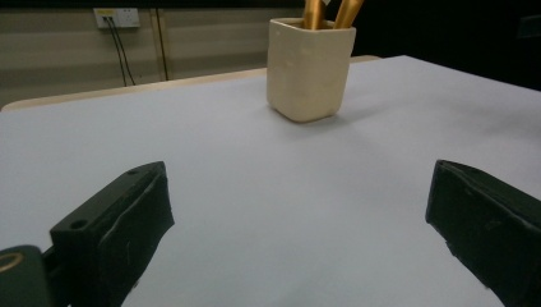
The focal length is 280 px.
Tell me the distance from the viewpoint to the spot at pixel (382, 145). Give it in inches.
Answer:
Roughly 12 in from the viewpoint.
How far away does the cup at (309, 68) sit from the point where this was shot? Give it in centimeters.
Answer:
Depth: 30 cm.
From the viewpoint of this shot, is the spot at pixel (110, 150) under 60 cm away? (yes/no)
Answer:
Yes
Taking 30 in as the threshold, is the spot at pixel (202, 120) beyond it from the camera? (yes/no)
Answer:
No
